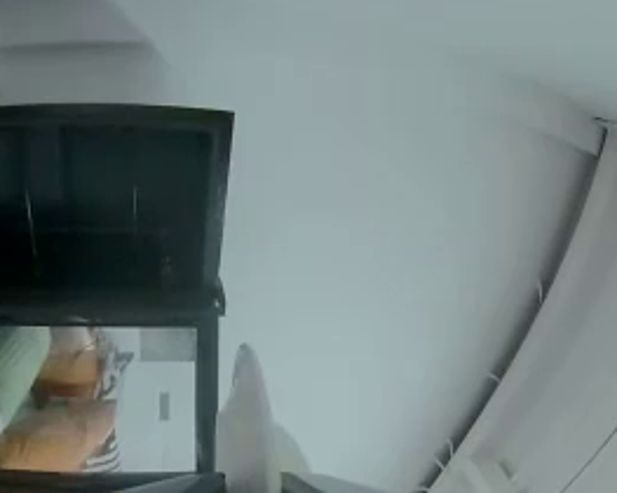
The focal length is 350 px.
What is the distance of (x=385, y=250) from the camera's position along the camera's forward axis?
4.251 ft

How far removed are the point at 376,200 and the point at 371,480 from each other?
173.9 cm

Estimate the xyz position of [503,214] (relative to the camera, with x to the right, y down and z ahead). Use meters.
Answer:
(0.799, -0.144, 1.410)

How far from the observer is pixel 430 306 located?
4.842 ft

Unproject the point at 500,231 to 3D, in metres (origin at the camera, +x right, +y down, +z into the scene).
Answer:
(0.807, -0.079, 1.440)

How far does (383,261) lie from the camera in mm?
1311

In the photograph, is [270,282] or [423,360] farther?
[423,360]

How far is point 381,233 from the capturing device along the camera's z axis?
4.147 feet

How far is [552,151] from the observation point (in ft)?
4.50

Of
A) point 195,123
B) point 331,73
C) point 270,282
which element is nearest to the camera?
point 195,123

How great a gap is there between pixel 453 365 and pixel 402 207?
37.08 inches

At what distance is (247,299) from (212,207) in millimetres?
651

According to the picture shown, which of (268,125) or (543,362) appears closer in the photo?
(268,125)

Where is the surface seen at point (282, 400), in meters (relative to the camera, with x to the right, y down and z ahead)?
(-0.101, 0.661, 1.427)

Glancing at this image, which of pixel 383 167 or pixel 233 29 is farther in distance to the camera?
pixel 383 167

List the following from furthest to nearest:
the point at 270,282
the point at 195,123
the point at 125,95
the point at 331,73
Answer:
the point at 270,282 > the point at 331,73 > the point at 125,95 > the point at 195,123

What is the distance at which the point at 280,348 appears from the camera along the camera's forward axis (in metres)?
1.32

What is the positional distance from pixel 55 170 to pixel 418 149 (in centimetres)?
107.1

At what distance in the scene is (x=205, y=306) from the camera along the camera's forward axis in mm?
619

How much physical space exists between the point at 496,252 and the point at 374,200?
671mm

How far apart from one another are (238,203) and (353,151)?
0.39 m

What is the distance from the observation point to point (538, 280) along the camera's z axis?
65.07 inches

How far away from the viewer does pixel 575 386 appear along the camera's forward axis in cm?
152.1
